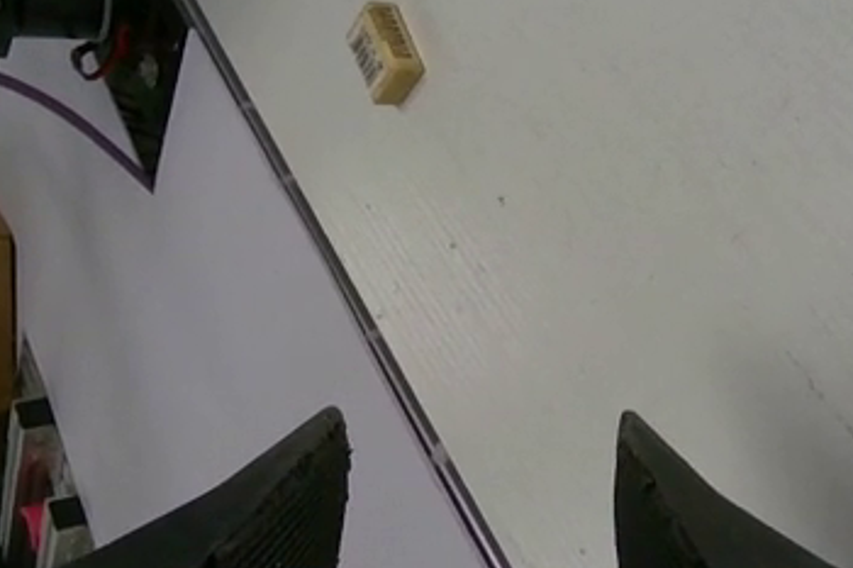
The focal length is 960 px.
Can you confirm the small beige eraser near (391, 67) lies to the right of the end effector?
No.
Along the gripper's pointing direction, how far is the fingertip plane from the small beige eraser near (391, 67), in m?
Approx. 0.214 metres.
